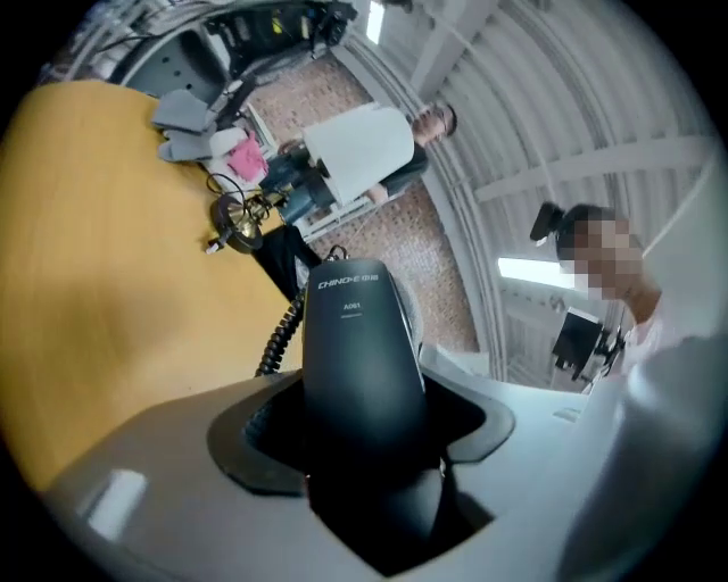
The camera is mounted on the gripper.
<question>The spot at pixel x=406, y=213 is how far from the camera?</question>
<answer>2.31 m.</answer>
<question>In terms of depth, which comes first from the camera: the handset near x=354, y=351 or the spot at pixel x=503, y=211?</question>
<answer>The handset near x=354, y=351.</answer>
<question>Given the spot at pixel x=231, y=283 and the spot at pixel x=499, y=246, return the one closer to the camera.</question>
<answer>The spot at pixel x=231, y=283.</answer>
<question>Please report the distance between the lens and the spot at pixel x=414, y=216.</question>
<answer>2.33 m.</answer>
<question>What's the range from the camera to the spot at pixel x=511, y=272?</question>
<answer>1.53 m.</answer>
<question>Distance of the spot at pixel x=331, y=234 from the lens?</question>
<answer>2.29 m.</answer>
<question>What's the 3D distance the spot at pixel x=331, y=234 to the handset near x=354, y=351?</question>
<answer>2.37 m.</answer>
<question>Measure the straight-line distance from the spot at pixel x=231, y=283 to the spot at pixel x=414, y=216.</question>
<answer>2.55 m.</answer>
